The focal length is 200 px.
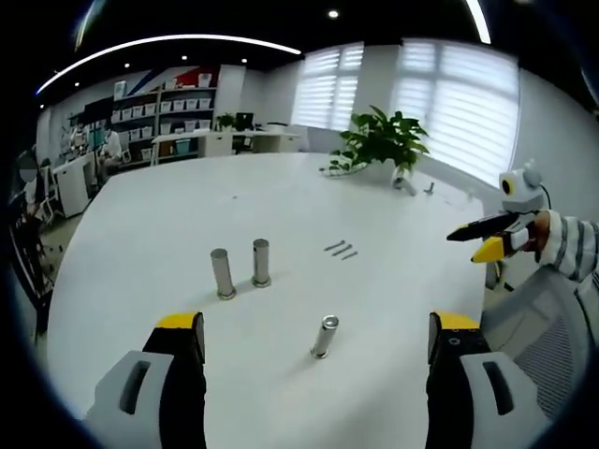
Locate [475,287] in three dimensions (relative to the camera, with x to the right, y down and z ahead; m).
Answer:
(0.343, 0.123, 0.301)

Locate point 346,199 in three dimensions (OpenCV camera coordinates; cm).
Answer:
(10.2, -9.0, 59.5)

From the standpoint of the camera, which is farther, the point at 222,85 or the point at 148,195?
the point at 222,85

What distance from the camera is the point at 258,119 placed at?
5.04m

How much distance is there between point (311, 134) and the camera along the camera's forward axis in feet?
4.45

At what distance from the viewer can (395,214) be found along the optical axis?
22.12 inches

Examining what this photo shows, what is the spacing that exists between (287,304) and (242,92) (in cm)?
588.2

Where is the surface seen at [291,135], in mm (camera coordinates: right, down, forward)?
(-357, -1564, 3028)

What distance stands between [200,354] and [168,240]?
29.8 cm

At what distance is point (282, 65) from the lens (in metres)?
3.88

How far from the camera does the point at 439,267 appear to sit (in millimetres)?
353

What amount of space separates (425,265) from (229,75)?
5863mm

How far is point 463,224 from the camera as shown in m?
0.64

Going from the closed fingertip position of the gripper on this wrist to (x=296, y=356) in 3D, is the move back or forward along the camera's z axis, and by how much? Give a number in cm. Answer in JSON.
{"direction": "forward", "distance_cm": 5.8}

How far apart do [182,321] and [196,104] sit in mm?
5317

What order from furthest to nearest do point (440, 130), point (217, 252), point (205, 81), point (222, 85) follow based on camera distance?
point (222, 85) > point (205, 81) > point (440, 130) > point (217, 252)

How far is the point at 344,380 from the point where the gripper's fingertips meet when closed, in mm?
104

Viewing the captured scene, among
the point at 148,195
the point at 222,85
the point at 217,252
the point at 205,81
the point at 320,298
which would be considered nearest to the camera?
the point at 217,252

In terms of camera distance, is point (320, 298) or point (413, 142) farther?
point (413, 142)

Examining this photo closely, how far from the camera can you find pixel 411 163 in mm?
832

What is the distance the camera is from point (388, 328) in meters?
0.22

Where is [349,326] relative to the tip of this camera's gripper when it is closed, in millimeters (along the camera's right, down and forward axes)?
(40, 58, 100)

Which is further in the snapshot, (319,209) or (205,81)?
(205,81)

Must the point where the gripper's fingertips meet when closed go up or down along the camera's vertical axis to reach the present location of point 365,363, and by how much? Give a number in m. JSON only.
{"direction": "down", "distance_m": 0.085}

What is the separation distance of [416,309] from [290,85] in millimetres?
5053

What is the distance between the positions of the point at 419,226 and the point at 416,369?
1.430ft

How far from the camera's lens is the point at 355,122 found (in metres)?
0.86
